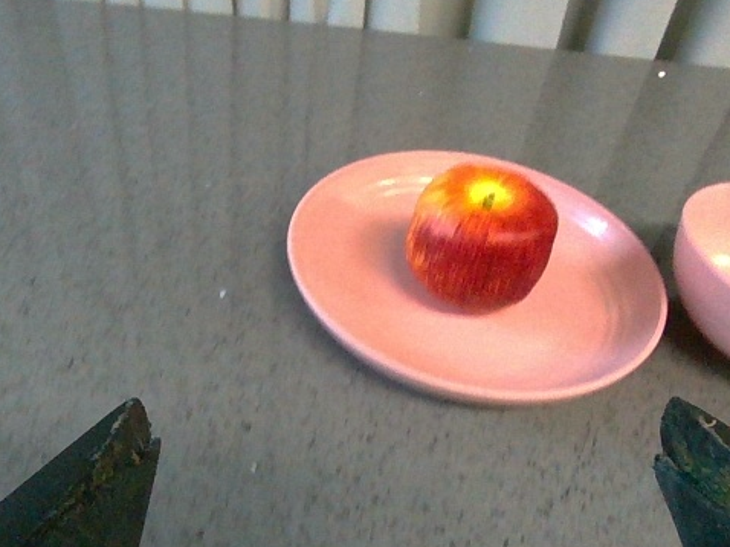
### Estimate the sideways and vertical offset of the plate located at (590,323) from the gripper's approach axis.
Right: 12.1 centimeters / down: 10.8 centimeters

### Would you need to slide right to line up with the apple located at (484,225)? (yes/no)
Yes

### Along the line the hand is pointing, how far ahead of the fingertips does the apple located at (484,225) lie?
17.0 centimeters

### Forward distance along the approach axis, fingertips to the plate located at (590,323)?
18.3 centimeters

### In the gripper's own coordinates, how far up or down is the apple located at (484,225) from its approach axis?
Down: 4.6 centimeters

